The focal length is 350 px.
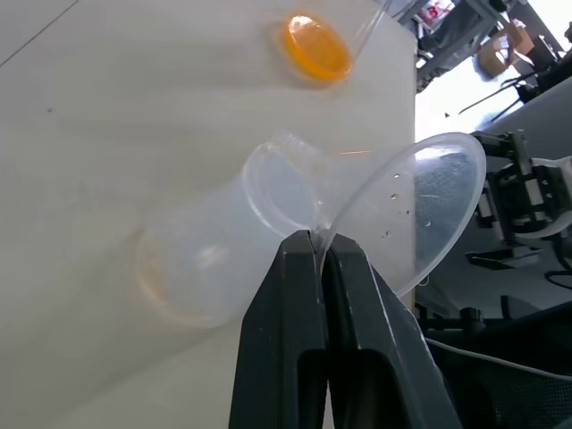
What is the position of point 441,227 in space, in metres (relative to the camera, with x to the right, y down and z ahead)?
(0.055, 0.004, 0.124)

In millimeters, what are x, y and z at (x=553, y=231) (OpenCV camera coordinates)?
(194, 11, 252)

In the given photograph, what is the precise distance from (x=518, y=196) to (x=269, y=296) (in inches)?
10.28

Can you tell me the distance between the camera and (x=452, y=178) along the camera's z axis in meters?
0.120

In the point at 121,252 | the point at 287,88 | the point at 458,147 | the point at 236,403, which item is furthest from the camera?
the point at 287,88

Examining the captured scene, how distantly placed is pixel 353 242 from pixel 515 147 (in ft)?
0.768

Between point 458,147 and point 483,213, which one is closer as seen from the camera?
point 458,147

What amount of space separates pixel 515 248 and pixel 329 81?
24.5 centimetres

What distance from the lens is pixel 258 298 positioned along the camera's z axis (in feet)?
0.227

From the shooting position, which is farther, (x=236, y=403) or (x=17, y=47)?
(x=17, y=47)

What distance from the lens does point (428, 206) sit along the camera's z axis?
0.124 metres

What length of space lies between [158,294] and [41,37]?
0.192 metres

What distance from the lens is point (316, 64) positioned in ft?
1.205

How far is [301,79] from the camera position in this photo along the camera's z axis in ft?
1.192

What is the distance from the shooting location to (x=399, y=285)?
0.409ft

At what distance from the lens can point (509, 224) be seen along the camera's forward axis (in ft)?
0.870

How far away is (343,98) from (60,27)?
0.264m

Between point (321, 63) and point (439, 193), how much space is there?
0.964ft

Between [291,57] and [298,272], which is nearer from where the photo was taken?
[298,272]

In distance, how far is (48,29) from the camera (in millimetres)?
238

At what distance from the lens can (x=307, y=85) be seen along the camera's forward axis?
0.363 metres

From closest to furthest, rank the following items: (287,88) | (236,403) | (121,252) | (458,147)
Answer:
1. (236,403)
2. (458,147)
3. (121,252)
4. (287,88)

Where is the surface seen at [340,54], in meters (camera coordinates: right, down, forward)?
(0.060, -0.181, 0.392)
